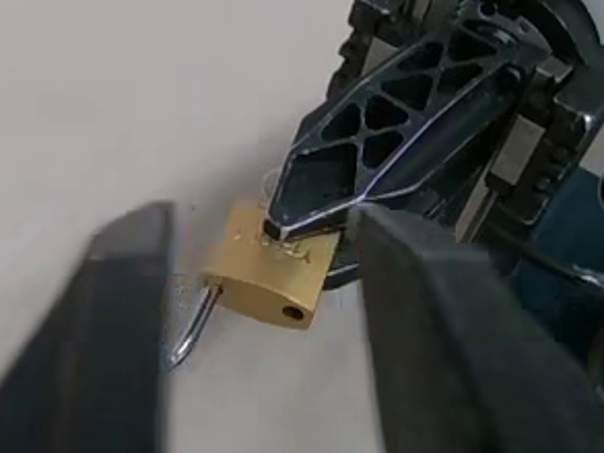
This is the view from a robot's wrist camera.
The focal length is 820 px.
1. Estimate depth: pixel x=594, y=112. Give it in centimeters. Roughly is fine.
Maybe 20 centimeters.
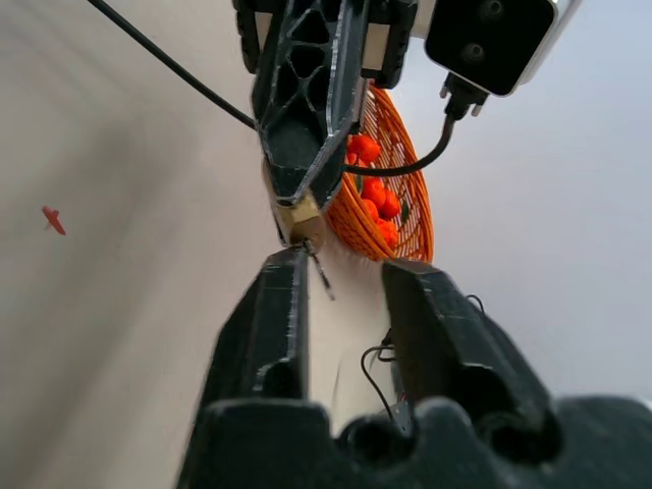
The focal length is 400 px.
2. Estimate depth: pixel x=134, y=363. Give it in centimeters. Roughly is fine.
Maybe 22 centimeters.
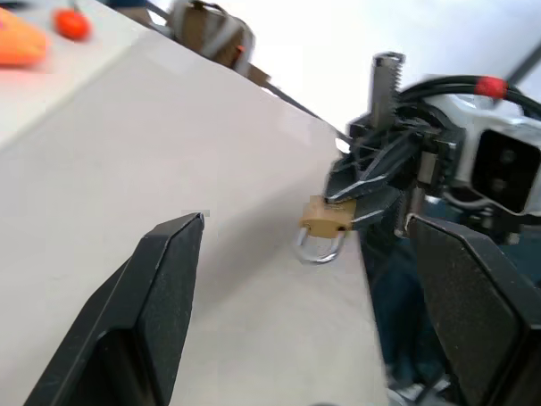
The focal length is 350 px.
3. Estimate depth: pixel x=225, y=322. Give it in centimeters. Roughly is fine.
Maybe 28 centimeters.
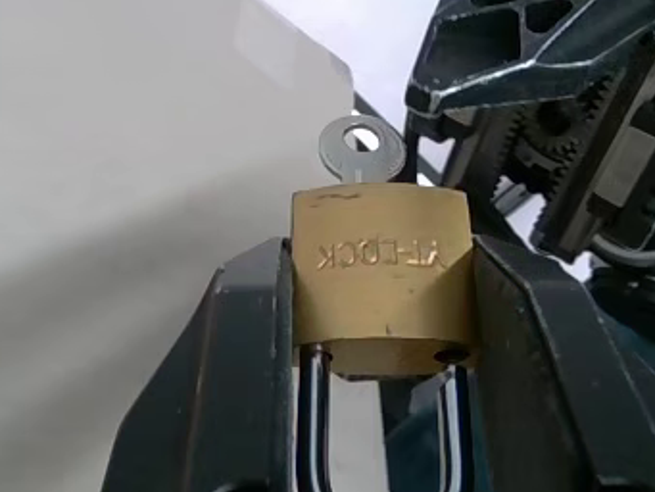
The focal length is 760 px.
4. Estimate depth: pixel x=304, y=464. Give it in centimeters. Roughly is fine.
Maybe 9 centimeters.
